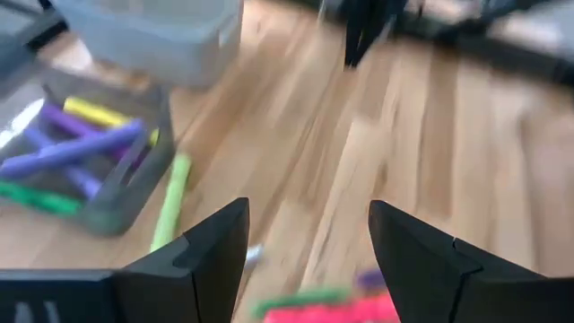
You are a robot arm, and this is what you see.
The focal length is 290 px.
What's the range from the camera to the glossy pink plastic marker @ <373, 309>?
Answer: 0.24 metres.
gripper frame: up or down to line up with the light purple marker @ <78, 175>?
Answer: Down.
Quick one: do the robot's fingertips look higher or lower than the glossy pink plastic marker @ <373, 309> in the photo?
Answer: Higher.
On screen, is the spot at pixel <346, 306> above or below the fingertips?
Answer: Below.
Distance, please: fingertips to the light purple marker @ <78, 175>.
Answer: 0.26 metres.
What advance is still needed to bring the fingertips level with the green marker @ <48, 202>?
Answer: 0.13 metres.
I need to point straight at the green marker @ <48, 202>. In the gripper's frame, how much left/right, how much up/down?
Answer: Left by 0.22 metres / down by 0.06 metres.
